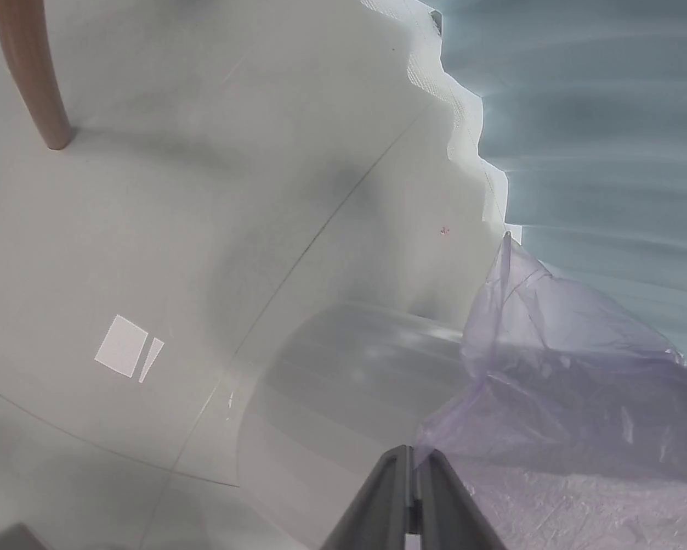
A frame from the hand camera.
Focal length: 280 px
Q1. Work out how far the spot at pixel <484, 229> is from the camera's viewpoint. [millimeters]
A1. Seen from the camera, the spot at pixel <484, 229> lies at a depth of 692 mm.

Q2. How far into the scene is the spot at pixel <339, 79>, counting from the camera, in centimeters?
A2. The camera sees the spot at pixel <339, 79> at a depth of 39.0 cm.

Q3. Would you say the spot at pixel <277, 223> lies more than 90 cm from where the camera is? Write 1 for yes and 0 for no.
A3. 0

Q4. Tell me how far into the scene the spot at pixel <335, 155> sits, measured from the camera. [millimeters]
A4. Along the camera's viewing axis, the spot at pixel <335, 155> is 414 mm out.

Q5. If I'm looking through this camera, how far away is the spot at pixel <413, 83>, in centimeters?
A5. In camera coordinates, the spot at pixel <413, 83> has a depth of 47.6 cm.

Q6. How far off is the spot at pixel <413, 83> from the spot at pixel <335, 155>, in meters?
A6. The vector from the spot at pixel <335, 155> to the spot at pixel <413, 83> has a length of 0.237 m.

